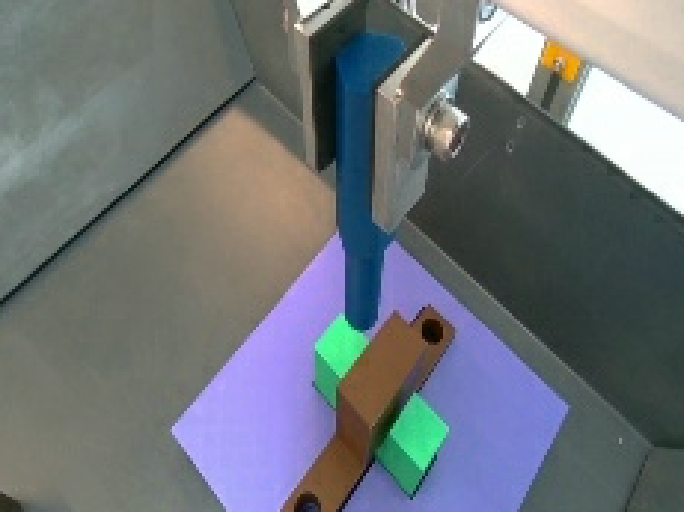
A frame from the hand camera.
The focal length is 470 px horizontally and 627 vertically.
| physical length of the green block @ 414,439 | 5.3 cm |
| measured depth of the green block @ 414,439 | 31.1 cm |
